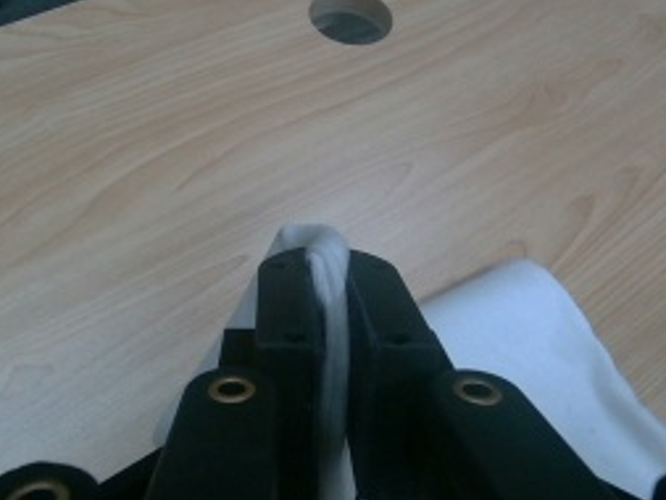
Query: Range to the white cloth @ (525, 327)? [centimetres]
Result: 25.5 centimetres.
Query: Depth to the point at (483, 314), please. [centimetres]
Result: 25.4 centimetres.
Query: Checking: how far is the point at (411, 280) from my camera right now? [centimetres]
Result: 26.0 centimetres.
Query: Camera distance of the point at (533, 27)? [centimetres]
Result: 36.1 centimetres.
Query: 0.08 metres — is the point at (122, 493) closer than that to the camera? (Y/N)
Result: Y.
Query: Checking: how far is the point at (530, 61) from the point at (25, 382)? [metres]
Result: 0.313 metres.
